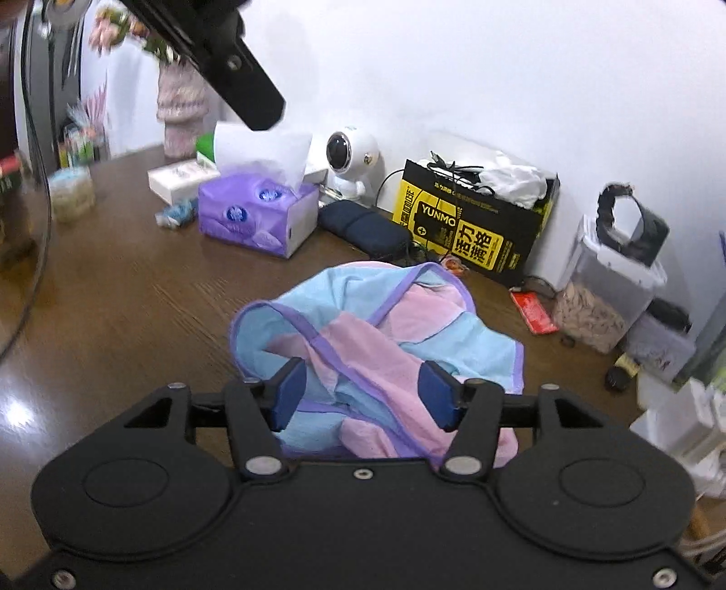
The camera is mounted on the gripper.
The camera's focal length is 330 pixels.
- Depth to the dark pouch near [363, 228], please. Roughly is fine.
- 42 cm
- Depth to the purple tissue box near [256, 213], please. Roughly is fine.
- 36 cm
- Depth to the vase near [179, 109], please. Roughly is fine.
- 57 cm
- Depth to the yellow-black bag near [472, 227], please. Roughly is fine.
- 39 cm
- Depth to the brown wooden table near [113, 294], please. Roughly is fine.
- 29 cm
